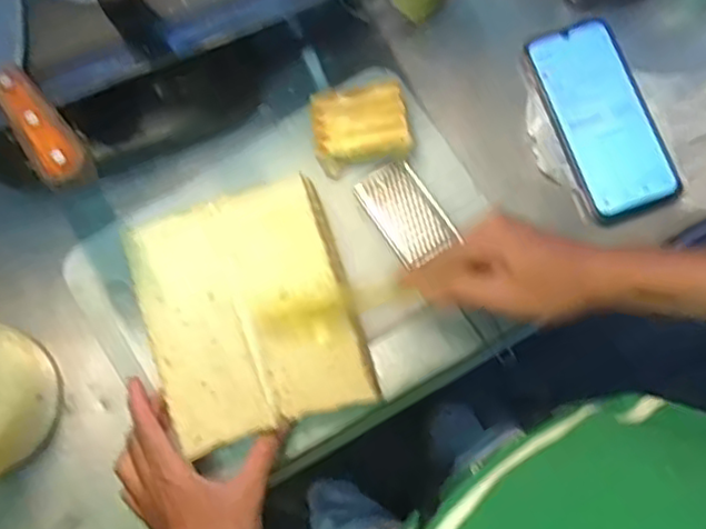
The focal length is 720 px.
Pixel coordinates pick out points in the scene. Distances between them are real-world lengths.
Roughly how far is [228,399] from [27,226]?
22.3 centimetres

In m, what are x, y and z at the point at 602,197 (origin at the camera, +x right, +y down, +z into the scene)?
(0.205, -0.055, 0.587)

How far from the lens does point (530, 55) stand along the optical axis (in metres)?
0.613

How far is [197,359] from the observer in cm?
53.6

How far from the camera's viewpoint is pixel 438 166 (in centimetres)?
59.8

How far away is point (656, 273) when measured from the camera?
437 mm

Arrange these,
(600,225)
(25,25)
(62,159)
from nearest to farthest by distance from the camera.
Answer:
(62,159) < (25,25) < (600,225)

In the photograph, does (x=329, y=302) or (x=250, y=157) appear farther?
(x=250, y=157)

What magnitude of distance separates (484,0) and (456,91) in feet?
0.301

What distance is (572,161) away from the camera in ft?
1.942

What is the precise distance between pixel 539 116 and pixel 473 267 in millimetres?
195

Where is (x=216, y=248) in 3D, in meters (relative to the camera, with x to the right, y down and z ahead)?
(-0.105, -0.012, 0.558)

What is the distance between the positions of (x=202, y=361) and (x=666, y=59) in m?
0.472

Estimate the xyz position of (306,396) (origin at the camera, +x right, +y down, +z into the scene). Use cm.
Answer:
(-3.5, 9.8, 53.7)

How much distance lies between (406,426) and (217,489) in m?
0.776

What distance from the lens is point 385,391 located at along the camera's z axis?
1.883 ft

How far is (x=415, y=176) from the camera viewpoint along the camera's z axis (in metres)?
0.598

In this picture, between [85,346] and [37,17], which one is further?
[85,346]

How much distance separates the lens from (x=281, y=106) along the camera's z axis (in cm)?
61.7

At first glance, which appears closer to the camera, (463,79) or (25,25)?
(25,25)

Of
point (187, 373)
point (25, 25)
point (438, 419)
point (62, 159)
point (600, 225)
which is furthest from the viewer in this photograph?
point (438, 419)

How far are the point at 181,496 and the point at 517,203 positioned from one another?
34.8 cm

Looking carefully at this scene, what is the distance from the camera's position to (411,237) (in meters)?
0.590
